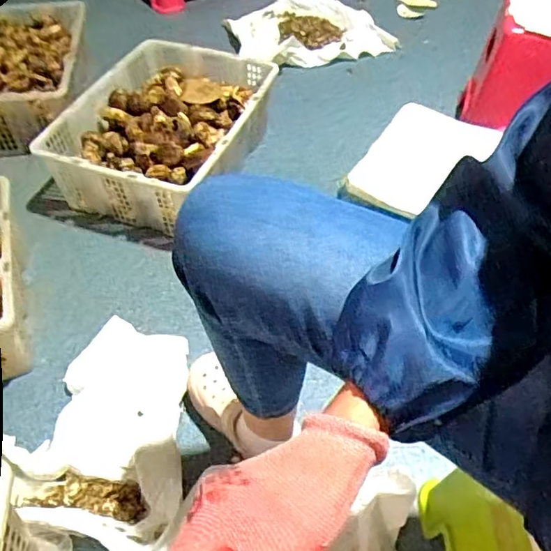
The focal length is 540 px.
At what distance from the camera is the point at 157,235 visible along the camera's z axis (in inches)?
42.87

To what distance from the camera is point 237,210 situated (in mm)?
403

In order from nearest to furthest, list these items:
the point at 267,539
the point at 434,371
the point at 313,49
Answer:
the point at 267,539 → the point at 434,371 → the point at 313,49

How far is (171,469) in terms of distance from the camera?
72.6cm

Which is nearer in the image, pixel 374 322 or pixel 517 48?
pixel 374 322

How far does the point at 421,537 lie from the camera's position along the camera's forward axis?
714 millimetres

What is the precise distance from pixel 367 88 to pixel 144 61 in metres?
0.561

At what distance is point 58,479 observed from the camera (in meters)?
0.728

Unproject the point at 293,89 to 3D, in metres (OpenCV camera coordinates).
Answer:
(0.047, -0.474, 1.373)

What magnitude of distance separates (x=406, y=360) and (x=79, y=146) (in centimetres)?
97.2

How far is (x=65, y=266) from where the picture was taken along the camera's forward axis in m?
1.011

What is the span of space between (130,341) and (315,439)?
0.645 metres

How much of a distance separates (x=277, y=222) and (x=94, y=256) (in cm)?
72.7

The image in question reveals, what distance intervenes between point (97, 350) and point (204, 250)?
54.7cm

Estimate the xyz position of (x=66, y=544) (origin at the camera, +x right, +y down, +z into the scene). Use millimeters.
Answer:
(-276, 356, 712)

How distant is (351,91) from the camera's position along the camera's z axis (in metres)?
1.373

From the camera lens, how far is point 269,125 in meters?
1.281

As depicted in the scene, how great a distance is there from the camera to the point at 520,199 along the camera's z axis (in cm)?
32.2

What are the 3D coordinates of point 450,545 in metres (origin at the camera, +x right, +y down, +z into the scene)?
(0.212, 0.327, 0.652)

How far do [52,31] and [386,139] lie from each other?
974 mm

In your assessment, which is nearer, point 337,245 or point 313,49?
point 337,245

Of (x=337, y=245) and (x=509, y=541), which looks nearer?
(x=337, y=245)

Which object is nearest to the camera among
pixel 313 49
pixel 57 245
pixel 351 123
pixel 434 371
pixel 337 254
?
pixel 434 371
